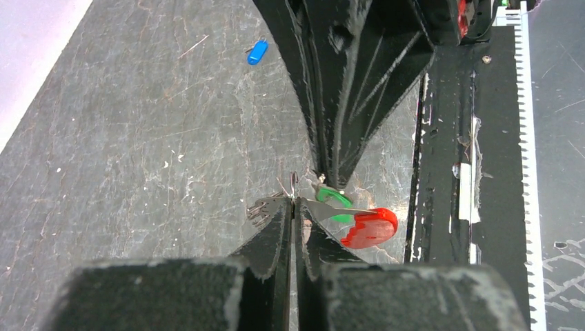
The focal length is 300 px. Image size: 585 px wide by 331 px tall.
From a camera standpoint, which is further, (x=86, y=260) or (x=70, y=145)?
(x=70, y=145)

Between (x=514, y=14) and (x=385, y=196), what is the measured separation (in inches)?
13.00

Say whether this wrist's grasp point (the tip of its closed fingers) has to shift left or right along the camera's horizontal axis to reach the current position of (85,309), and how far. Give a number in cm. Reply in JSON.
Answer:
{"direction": "left", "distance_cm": 1.9}

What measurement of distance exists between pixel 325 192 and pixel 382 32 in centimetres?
8.3

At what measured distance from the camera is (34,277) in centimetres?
42.3

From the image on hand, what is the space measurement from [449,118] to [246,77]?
1.006 ft

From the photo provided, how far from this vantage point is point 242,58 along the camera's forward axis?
498 mm

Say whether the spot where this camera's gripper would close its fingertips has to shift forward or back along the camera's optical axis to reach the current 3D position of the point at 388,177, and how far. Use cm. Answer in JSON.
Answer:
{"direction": "forward", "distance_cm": 22.3}

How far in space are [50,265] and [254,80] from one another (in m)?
0.41

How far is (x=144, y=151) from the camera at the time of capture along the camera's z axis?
46.8 centimetres

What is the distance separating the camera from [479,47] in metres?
0.41

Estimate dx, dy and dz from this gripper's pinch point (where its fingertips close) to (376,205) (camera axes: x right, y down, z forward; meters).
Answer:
(0.098, 0.029, 0.214)

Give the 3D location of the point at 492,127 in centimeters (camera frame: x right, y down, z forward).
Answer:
(24.2, -4.8, 36.6)

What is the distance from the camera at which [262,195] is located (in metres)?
0.40

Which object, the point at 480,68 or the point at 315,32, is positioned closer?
the point at 315,32

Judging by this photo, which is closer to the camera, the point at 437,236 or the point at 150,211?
the point at 437,236

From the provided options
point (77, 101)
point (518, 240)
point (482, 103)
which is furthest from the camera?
point (77, 101)

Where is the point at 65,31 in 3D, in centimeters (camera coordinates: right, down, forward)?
(-49.5, -28.8, 63.0)

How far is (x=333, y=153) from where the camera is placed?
0.13 m

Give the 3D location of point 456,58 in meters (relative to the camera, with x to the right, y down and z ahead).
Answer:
(0.223, -0.151, 0.414)

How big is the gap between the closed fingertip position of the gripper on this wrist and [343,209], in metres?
0.04

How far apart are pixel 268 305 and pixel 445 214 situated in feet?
1.13

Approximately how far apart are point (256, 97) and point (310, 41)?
0.37m

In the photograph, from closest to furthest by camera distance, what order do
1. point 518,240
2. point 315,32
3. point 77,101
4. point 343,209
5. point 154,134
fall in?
point 315,32
point 343,209
point 518,240
point 154,134
point 77,101

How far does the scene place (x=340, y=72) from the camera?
0.10m

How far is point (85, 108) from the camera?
53.3 cm

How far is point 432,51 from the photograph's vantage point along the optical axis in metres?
0.13
